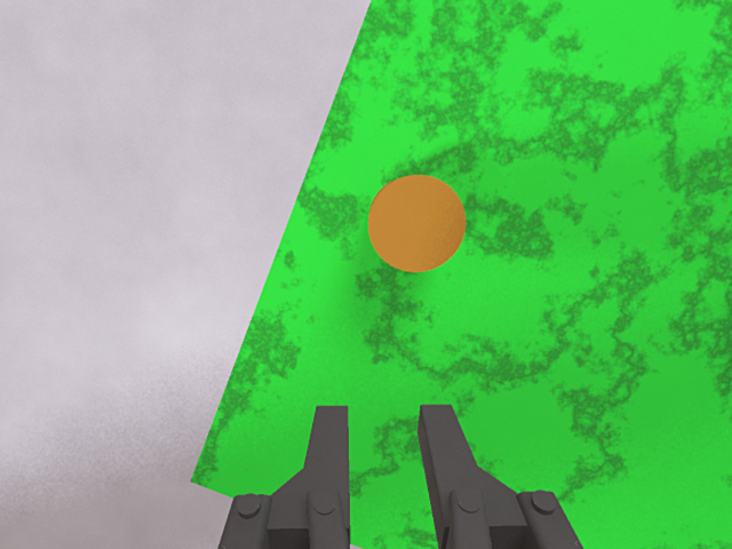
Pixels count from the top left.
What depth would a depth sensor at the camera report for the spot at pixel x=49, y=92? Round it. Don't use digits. Twenty-two centimetres
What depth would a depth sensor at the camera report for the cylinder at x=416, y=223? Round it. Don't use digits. Nineteen centimetres
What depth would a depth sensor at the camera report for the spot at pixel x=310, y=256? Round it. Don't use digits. Twenty-three centimetres
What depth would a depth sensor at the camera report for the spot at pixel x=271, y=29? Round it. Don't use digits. Twenty-one centimetres
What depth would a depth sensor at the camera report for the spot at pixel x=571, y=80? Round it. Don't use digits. Twenty-two centimetres
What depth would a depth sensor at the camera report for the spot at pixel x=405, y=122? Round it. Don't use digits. Twenty-two centimetres
